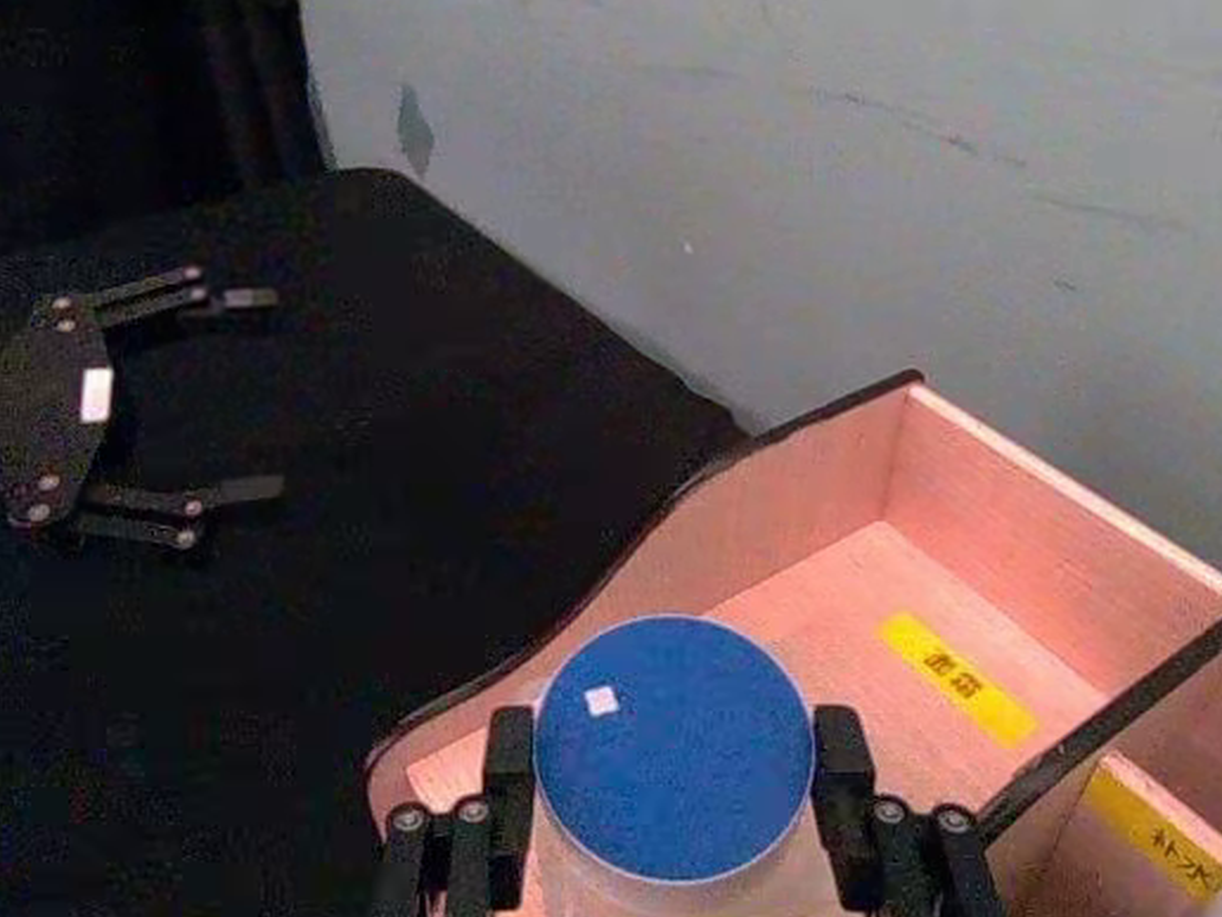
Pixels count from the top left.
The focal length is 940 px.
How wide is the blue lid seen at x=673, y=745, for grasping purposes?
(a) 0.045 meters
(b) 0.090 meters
a

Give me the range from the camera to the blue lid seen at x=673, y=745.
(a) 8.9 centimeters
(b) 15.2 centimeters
b

